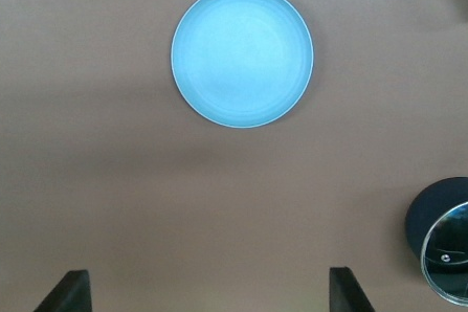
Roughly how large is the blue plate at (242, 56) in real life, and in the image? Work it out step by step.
Real span ~ 20.3 cm
Edge pixels: (191, 107), (292, 6)
Span in pixels = sqrt((292 - 191)**2 + (107 - 6)**2) = 143 px
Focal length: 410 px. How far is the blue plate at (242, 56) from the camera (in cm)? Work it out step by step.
Distance from the camera = focal length * real span / span in pixels = 410 * 20.3 / 143 = 58.2 cm
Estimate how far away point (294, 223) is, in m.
0.651
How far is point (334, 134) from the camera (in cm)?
61.0
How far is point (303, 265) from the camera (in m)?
0.668
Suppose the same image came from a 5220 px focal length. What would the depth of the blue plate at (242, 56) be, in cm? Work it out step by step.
Distance from the camera = focal length * real span / span in pixels = 5220 * 20.3 / 143 = 741.0 cm
